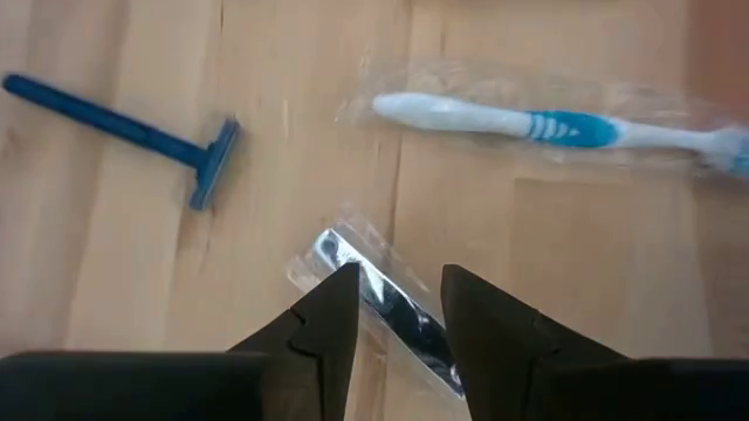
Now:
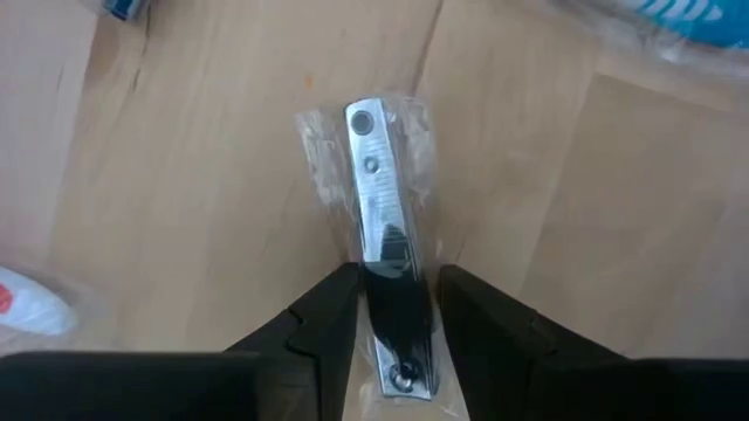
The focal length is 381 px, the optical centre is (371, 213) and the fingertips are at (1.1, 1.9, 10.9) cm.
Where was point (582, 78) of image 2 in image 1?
[506, 183]
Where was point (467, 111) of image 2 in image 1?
[432, 221]
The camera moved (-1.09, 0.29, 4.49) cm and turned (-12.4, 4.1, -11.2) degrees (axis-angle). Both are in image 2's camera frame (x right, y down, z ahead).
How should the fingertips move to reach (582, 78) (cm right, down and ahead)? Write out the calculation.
Match in image 1: (506, 183)
Lens distortion: small
With the camera's turn undone = (506, 183) rotated by (12.4, -4.1, 11.2) degrees = (491, 125)
Disparity in x = 491 - 582 = -91 px
Pixels from centre = 491 - 371 = 120 px
Depth = (focal length * move right - pixels from centre * move ahead) / disparity = (381 * (-1.09) - 120 * 4.49) / (-91) = (-415.29 - 538.8) / (-91) = -954.09 / (-91) = 10.5 cm
Right of the camera = (x - centre x) * depth / focal length = (582 - 371) * 10.5 / 381 = 5.8 cm
Down from the camera = (y - centre y) * depth / focal length = (78 - 213) * 10.5 / 381 = -3.7 cm
From the fingertips = (right, down, depth) - fingertips = (5.8, -3.7, 10.5) - (1.1, 1.9, 10.9) = (4.7, -5.6, -0.4) cm
Between the fingers? no
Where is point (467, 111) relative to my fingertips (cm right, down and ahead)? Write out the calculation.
Match in image 1: (432, 221)
Lens distortion: small
With the camera's turn undone = (432, 221) rotated by (12.4, -4.1, 11.2) degrees = (410, 148)
Disparity in x = 410 - 467 = -57 px
Pixels from centre = 410 - 371 = 39 px
Depth = (focal length * move right - pixels from centre * move ahead) / disparity = (381 * (-1.09) - 39 * 4.49) / (-57) = (-415.29 - 175.11) / (-57) = -590.4 / (-57) = 10.4 cm
Right of the camera = (x - centre x) * depth / focal length = (467 - 371) * 10.4 / 381 = 2.6 cm
Down from the camera = (y - centre y) * depth / focal length = (111 - 213) * 10.4 / 381 = -2.8 cm
From the fingertips = (right, down, depth) - fingertips = (2.6, -2.8, 10.4) - (1.1, 1.9, 10.9) = (1.5, -4.7, -0.5) cm
Between the fingers? no
